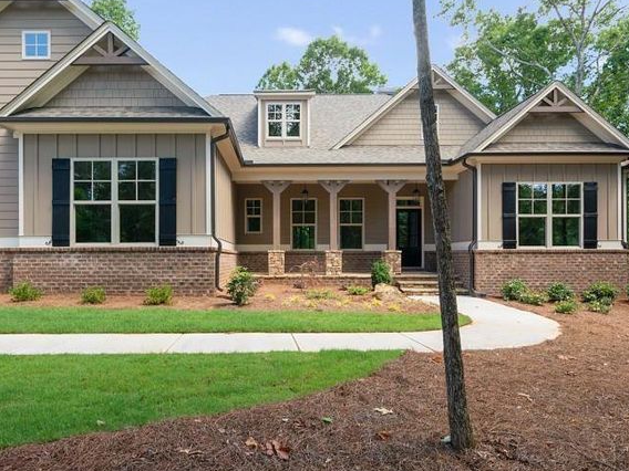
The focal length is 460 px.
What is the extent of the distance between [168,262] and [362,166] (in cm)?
623

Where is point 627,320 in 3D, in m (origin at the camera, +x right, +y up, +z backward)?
(5.98, -1.61, -9.71)

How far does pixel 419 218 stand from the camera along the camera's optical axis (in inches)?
614

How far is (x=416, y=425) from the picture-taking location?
11.5ft

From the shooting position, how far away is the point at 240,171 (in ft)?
43.9

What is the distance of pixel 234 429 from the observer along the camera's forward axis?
3278 millimetres

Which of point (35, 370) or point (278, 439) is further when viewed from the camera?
point (35, 370)

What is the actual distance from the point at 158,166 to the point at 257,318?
14.6 ft

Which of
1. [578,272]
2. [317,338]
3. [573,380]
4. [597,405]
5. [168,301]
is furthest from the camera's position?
[578,272]

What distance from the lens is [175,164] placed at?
9962 millimetres

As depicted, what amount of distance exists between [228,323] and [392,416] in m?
4.19

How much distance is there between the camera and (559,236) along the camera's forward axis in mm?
12782

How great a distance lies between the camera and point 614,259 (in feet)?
41.4

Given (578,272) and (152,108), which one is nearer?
(152,108)

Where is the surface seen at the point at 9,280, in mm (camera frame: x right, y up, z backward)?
(-7066, -1039, -10048)

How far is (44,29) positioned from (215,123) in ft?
17.3

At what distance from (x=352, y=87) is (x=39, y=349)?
96.6ft

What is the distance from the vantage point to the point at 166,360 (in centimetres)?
514

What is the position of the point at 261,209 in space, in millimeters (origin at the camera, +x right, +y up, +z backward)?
(-1772, 871, -14997)

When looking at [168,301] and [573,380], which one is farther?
[168,301]

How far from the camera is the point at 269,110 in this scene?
14.8 metres

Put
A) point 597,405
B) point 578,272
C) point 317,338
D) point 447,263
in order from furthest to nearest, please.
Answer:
1. point 578,272
2. point 317,338
3. point 597,405
4. point 447,263

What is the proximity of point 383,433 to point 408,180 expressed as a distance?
10.9 m
